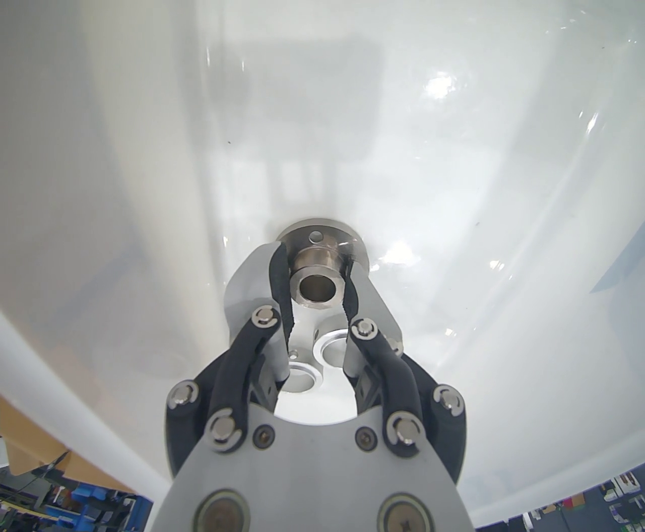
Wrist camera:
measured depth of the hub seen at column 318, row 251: 0.12 metres
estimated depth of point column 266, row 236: 0.13 metres
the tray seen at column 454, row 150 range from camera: 0.11 metres
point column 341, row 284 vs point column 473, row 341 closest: Point column 341, row 284
